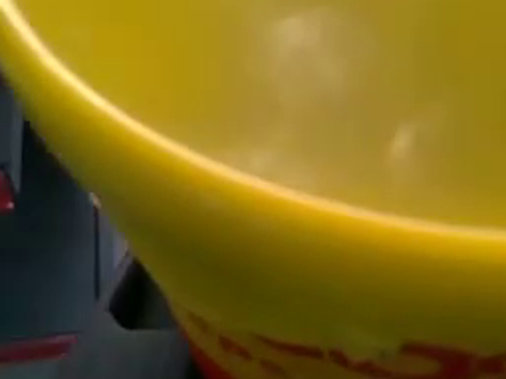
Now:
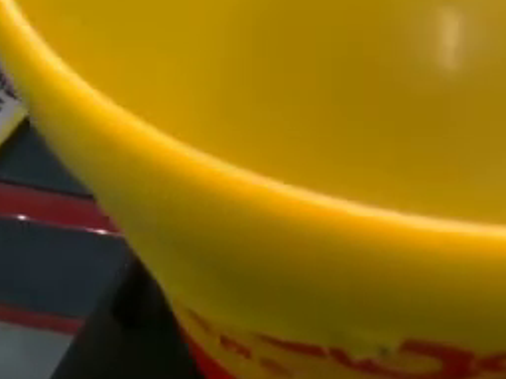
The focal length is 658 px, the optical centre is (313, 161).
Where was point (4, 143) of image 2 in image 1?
out of view
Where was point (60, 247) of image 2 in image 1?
out of view
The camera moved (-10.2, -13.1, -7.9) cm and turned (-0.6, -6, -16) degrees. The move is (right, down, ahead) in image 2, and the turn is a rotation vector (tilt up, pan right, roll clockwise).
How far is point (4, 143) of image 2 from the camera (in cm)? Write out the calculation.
Same point in image 1: out of view, so can't triangulate
Depth ≈ 70.8 cm
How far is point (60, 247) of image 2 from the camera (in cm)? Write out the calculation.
Same point in image 1: out of view, so can't triangulate
Depth ≈ 105.7 cm
